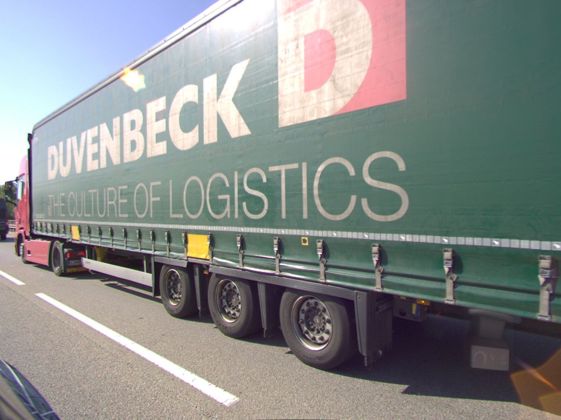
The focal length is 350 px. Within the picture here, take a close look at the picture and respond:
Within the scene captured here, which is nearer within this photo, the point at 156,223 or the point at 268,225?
the point at 268,225

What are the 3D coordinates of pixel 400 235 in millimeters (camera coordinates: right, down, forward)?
(904, 186, 2590)

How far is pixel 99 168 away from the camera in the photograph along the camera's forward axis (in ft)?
23.0

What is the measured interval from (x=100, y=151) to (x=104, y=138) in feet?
0.91

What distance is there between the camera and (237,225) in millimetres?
4067

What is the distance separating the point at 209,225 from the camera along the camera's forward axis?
4402 millimetres

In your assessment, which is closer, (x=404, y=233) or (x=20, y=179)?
(x=404, y=233)

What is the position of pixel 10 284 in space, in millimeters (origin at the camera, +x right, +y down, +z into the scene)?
(-5938, 1602, 8014)

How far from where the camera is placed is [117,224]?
639 centimetres

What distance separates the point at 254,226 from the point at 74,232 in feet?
20.6

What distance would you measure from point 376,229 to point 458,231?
0.62 m

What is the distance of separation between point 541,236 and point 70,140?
8.76 metres

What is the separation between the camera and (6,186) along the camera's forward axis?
11893 millimetres

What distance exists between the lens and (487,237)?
2.18 metres

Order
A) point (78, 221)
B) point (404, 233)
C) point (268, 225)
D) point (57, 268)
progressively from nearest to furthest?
1. point (404, 233)
2. point (268, 225)
3. point (78, 221)
4. point (57, 268)

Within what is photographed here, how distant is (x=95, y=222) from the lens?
7352 millimetres

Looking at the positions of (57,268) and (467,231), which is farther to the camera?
(57,268)

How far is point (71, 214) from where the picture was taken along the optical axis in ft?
26.5

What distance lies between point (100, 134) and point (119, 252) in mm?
2421

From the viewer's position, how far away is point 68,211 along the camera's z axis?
809 centimetres

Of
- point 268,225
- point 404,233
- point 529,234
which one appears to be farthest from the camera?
point 268,225

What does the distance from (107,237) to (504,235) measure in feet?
20.2

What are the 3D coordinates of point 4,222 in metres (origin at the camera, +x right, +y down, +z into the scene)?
(-17.69, 0.78, 23.39)
